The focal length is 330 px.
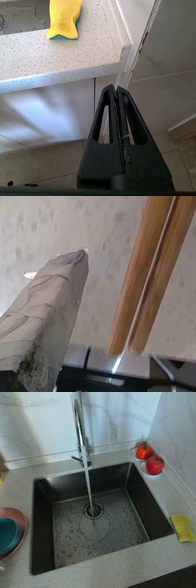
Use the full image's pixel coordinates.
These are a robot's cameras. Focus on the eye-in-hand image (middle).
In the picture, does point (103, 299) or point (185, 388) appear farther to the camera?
point (185, 388)

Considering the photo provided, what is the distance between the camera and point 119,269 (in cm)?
17.4

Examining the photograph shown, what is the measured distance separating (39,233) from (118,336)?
0.06 metres

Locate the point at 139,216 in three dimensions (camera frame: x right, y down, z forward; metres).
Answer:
(0.019, -0.035, 0.149)

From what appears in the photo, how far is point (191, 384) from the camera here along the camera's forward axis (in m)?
0.38

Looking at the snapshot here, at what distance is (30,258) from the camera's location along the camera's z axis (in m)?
0.17

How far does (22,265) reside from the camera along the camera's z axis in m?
0.18

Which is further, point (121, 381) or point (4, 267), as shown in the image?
point (121, 381)

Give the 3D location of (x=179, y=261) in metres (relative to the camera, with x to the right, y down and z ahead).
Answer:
(0.042, -0.017, 0.166)

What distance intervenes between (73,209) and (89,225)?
1.0 cm

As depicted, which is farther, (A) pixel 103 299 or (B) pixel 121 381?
(B) pixel 121 381

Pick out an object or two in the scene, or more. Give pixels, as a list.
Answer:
- chopsticks (163, 235)

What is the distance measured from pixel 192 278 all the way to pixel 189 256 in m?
0.02

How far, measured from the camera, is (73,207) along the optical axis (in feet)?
0.49

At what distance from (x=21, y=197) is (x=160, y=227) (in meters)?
0.07

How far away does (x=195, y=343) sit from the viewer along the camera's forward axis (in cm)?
22.0

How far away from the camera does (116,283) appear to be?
0.18 m

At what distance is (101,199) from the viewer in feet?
0.47
